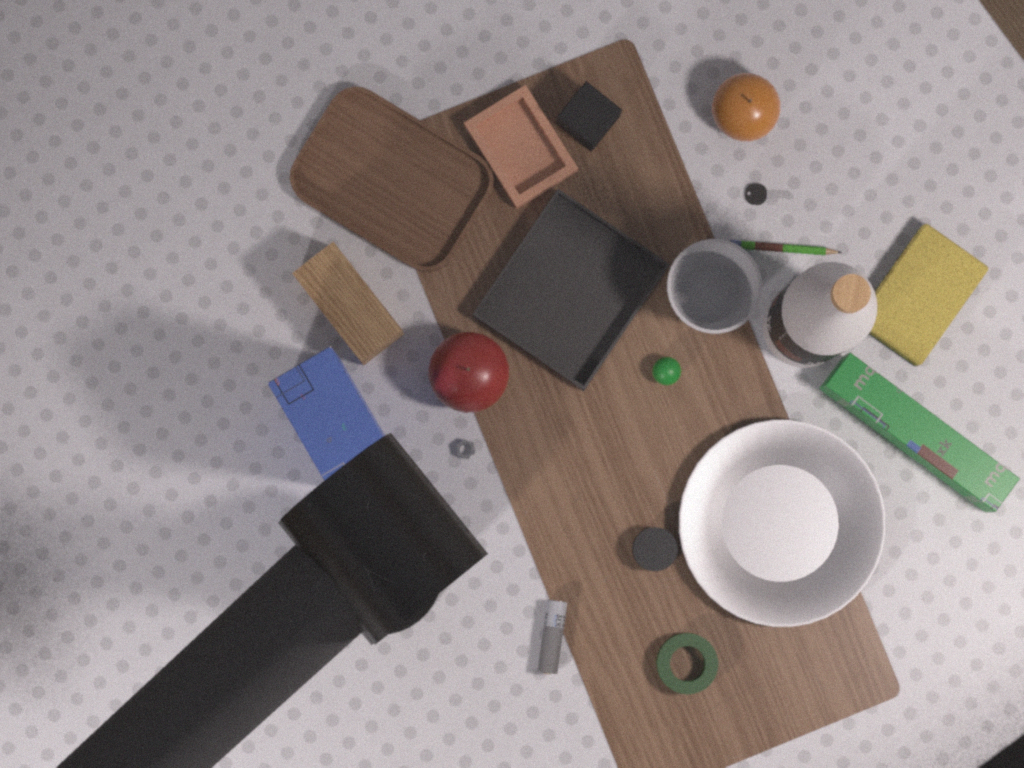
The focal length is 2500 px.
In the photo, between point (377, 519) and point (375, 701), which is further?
point (375, 701)

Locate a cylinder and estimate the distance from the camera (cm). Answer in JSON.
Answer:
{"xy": [654, 549], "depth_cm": 224.3}

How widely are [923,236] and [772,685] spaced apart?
429 mm

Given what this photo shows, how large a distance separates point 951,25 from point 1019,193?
0.167 m

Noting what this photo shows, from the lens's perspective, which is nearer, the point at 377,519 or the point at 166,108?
the point at 377,519

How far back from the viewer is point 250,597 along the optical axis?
1493mm

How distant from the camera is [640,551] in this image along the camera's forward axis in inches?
88.28

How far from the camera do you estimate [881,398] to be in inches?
87.82

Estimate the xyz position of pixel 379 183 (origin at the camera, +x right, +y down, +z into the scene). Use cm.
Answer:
(-12.1, -18.3, 228.1)

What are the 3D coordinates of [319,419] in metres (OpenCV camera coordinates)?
(-0.162, 0.030, 2.102)

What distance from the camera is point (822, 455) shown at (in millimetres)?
2259

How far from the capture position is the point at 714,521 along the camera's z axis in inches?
88.96

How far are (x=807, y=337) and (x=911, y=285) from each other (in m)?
0.214

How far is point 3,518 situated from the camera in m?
2.261

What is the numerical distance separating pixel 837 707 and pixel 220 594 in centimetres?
56.7

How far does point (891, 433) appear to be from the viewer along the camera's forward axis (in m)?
2.229

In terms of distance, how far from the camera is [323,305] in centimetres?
222.7

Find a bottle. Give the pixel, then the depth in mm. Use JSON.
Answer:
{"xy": [820, 315], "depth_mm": 2051}
